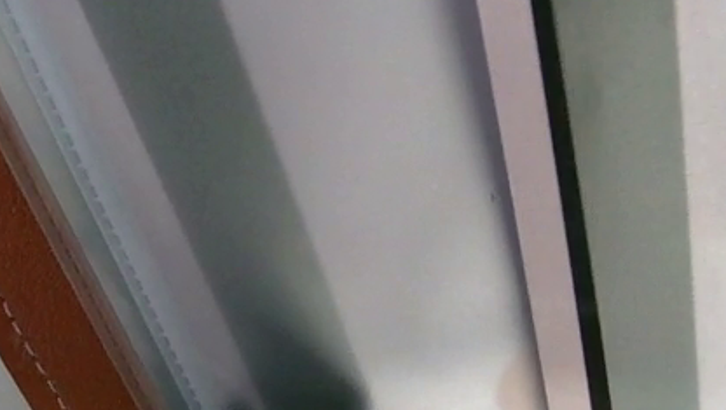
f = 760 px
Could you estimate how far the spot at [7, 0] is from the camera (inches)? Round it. Approximately 3 in.
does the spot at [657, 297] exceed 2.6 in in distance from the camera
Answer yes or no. Yes.
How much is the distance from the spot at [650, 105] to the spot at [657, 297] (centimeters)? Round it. Approximately 3 cm.
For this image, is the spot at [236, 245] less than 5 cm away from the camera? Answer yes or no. No.
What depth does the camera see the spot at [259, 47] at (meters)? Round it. Approximately 0.08 m.
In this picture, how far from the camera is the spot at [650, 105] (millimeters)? Approximately 95 mm.
